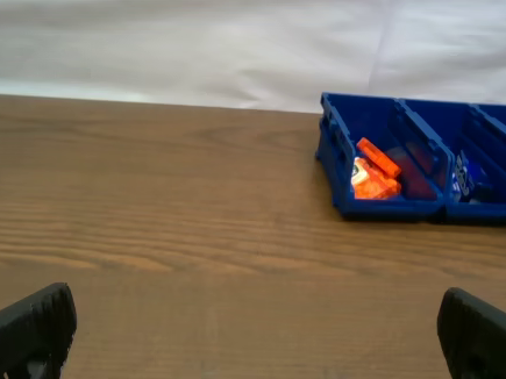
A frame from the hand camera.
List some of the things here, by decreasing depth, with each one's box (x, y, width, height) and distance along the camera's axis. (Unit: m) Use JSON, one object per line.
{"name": "orange snack packet", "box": [357, 137, 44, 42], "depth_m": 0.445}
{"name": "dark blue packet", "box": [451, 150, 43, 53], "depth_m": 0.424}
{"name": "orange snack packet", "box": [351, 157, 50, 42], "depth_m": 0.404}
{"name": "blue plastic bin", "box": [316, 93, 134, 127], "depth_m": 0.393}

